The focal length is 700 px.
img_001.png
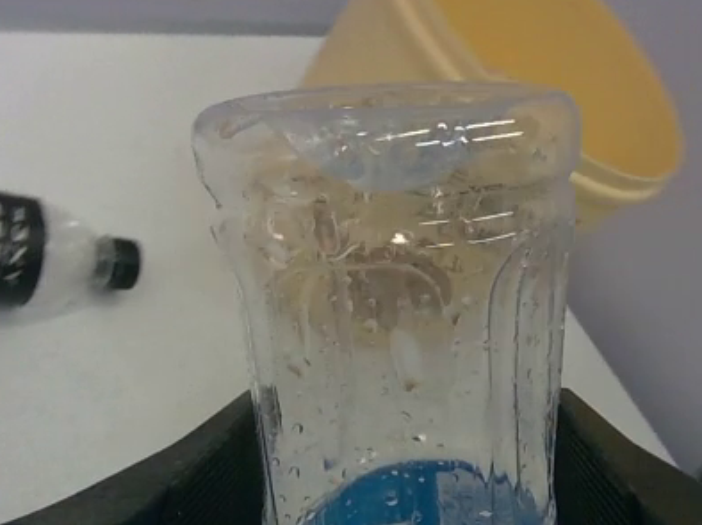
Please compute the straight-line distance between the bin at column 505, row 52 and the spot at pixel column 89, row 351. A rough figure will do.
Straight line: 14 in.

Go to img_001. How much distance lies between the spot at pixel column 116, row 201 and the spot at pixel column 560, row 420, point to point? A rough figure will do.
Roughly 17 in in a straight line.

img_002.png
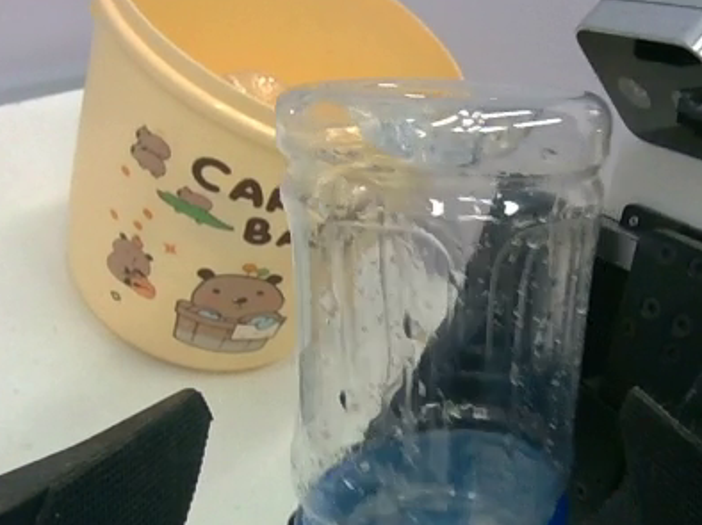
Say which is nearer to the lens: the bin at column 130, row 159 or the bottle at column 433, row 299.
The bottle is closer to the camera.

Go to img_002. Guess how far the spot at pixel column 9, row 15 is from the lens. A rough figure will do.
That's 25 in.

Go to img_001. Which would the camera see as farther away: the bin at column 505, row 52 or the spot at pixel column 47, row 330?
The bin at column 505, row 52 sits farther back.

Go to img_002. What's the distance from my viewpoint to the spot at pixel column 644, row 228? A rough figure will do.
Approximately 7 in.

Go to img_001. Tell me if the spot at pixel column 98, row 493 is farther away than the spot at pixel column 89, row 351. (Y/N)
N

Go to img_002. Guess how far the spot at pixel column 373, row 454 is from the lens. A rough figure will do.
6 in, roughly.

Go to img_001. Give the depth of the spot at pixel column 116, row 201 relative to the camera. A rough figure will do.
Estimated at 20 in.

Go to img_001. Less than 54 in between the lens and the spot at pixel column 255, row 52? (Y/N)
Y

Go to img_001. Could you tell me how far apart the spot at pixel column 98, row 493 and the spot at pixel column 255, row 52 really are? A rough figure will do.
My estimate is 25 in.

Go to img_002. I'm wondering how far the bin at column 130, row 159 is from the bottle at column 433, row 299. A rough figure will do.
My estimate is 12 in.

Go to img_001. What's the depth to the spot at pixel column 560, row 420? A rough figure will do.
5 in.

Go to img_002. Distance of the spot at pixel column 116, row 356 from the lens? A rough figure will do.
Somewhere near 20 in.

